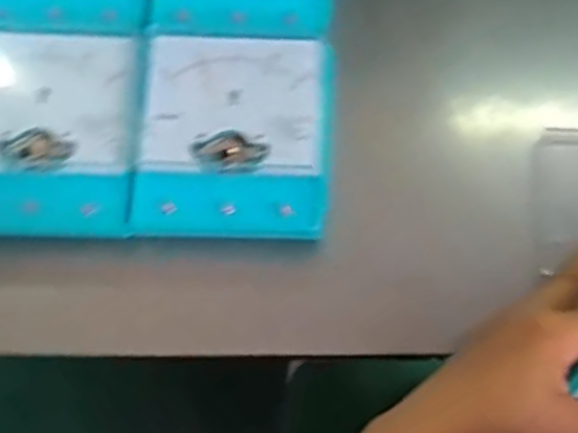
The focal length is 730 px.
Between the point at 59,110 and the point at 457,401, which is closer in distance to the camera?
the point at 457,401

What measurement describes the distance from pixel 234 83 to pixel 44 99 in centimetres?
10.2

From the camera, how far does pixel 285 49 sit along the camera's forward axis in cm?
40.6

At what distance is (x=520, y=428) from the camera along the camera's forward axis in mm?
311

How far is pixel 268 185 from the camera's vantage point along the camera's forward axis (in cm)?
38.4

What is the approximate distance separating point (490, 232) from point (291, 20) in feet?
0.550

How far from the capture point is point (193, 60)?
41.0 centimetres

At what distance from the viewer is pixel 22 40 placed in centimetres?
42.2

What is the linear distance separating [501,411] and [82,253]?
0.240 metres

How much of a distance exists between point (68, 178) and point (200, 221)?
72 millimetres

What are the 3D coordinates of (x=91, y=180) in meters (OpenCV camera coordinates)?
(-0.102, -0.018, 0.394)

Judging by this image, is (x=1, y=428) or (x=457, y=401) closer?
(x=457, y=401)

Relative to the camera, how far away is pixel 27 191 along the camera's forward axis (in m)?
0.395

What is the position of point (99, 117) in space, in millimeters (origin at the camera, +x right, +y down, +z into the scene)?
(-100, -52, 404)

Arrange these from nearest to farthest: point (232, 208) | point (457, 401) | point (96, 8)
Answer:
point (457, 401), point (232, 208), point (96, 8)

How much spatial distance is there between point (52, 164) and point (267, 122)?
0.114 meters

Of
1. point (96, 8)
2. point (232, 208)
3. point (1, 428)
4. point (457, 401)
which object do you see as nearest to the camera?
point (457, 401)

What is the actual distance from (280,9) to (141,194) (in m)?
0.130

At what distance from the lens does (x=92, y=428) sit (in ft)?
3.454

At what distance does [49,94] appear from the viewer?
1.347 ft

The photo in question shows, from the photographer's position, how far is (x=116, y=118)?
0.403 metres

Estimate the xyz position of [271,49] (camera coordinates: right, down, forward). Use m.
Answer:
(-0.009, -0.091, 0.407)

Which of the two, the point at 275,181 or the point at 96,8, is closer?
the point at 275,181
